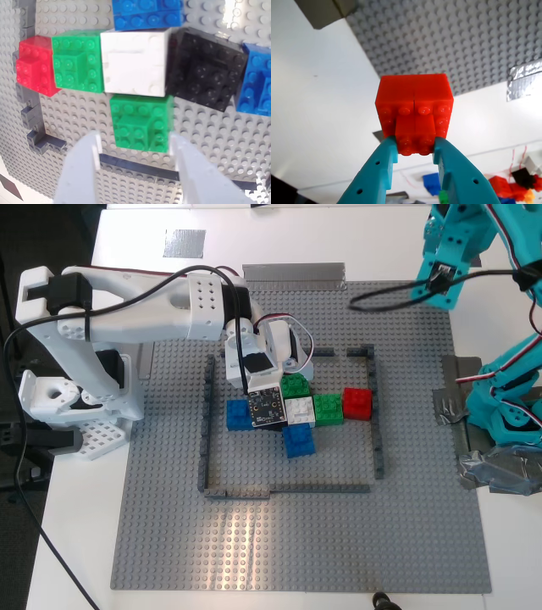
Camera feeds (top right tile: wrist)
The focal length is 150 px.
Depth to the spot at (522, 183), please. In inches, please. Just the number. 9.7
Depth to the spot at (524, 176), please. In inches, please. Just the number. 9.7
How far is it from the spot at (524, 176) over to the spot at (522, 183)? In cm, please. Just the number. 1.2
